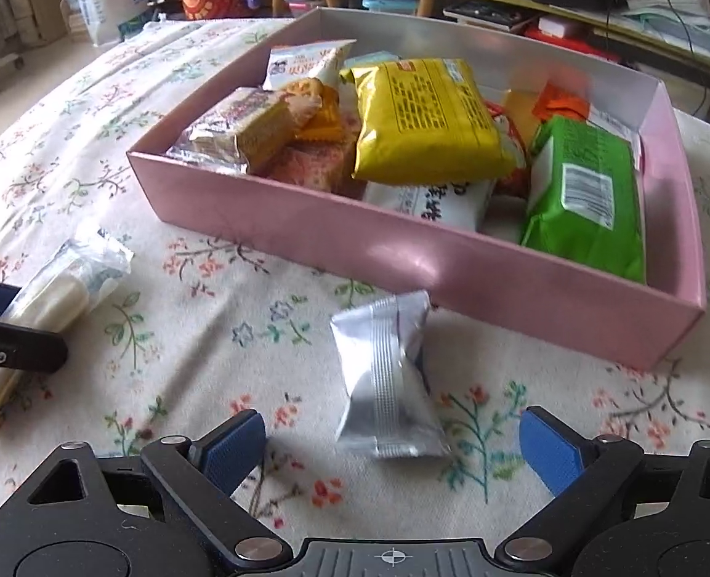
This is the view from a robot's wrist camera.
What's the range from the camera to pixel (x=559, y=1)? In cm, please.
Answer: About 76.3 centimeters
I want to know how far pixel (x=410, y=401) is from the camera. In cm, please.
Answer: About 14.6 centimeters
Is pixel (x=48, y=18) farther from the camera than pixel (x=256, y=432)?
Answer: Yes
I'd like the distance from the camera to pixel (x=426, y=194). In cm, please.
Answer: About 18.2 centimeters
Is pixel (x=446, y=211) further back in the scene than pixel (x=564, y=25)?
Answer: No
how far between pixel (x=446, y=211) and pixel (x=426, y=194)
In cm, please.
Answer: About 1.2 centimeters
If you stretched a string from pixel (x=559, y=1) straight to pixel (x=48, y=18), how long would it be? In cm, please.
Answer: About 226.5 centimeters
